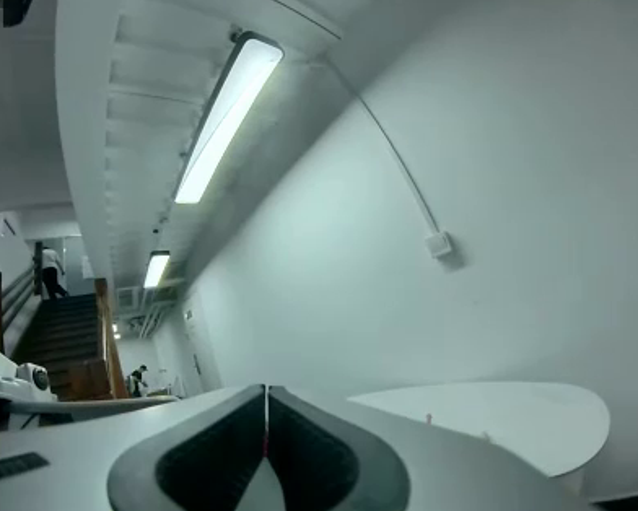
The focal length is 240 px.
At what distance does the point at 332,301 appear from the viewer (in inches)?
57.62

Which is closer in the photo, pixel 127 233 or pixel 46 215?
pixel 127 233

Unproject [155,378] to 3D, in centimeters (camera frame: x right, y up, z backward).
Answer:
(-361.3, -280.3, -438.4)

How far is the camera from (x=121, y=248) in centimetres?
235.1

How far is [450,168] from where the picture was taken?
0.970 metres

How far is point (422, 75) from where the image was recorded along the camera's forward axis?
97.9 cm

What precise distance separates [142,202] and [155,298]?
110.66 inches

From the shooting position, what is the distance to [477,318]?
36.43 inches

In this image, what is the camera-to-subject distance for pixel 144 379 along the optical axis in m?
4.255

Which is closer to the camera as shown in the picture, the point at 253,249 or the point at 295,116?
the point at 295,116

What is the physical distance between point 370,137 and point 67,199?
4399mm

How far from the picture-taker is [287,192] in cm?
168.4

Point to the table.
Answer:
(503, 420)

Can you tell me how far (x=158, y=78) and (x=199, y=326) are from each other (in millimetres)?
3166

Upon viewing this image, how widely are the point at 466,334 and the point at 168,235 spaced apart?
2.969 m

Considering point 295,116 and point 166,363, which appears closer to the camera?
point 295,116

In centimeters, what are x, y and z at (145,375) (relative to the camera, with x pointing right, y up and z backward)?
(-382.4, -272.2, -430.4)

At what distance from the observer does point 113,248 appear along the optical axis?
2.276 m
